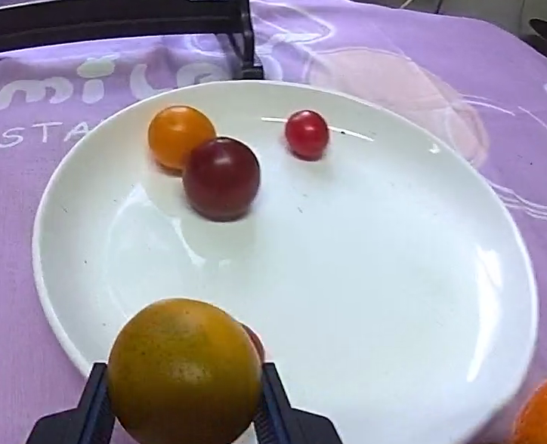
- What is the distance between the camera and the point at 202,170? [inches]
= 9.1
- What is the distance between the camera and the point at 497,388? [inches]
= 6.8
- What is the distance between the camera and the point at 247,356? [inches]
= 4.1
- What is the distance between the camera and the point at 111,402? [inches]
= 3.9
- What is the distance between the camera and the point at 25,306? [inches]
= 7.6
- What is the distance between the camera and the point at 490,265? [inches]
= 9.5
